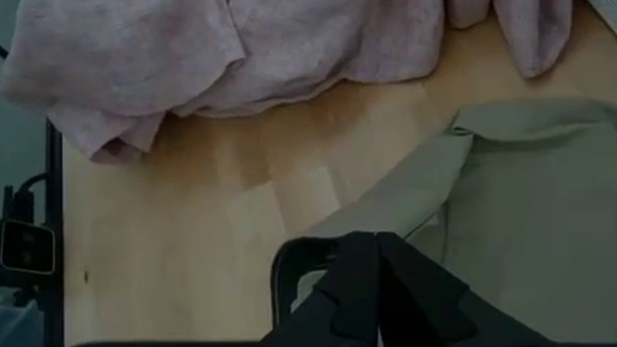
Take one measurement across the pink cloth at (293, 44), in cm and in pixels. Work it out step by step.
Physical size ≈ 35.6 cm
Opposite edges: (12, 44), (563, 44)
Size in pixels = 563 − 12 = 551 px
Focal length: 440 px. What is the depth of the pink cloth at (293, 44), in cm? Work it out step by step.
Depth = focal length × physical size ÷ size in pixels = 440 × 35.6 ÷ 551 = 28.4 cm
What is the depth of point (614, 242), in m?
0.213
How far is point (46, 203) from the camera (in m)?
0.411
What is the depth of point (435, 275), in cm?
7.8
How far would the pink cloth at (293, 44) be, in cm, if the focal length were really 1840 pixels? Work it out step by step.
Depth = focal length × physical size ÷ size in pixels = 1840 × 35.6 ÷ 551 = 118.9 cm
